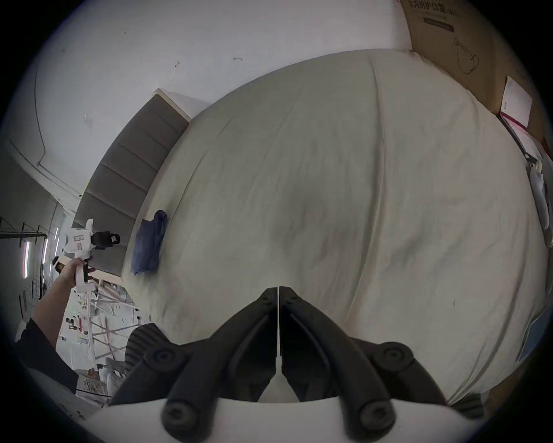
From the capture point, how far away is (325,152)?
250 mm

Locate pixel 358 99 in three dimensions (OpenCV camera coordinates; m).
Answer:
(0.183, -0.274, 0.269)

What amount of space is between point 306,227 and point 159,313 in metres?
0.399

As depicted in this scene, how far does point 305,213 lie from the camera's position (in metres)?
0.224

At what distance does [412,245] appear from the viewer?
0.145 m

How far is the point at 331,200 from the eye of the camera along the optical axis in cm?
21.4

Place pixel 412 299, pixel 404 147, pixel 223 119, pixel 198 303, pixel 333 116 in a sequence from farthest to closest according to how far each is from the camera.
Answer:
pixel 223 119, pixel 333 116, pixel 198 303, pixel 404 147, pixel 412 299

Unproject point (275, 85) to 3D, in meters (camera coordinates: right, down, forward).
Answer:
(-0.004, -0.531, 0.495)

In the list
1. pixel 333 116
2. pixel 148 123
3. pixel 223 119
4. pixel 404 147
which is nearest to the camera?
pixel 404 147

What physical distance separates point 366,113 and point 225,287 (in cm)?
40.6

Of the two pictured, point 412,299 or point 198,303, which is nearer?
point 412,299

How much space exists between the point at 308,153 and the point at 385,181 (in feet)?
0.453

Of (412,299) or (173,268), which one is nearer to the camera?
(412,299)

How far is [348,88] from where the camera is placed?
11.75 inches

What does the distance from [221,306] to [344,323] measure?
0.181 metres

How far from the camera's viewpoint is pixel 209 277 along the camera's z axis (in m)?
0.260

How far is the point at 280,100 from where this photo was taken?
16.00 inches

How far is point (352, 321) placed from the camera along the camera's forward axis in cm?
14.6

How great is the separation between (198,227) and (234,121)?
39.4 cm

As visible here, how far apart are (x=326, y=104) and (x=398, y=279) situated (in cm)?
37.3

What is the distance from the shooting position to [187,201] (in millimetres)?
401

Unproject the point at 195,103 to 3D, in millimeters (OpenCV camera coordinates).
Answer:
(-569, -833, 860)

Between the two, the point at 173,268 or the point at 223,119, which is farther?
the point at 223,119
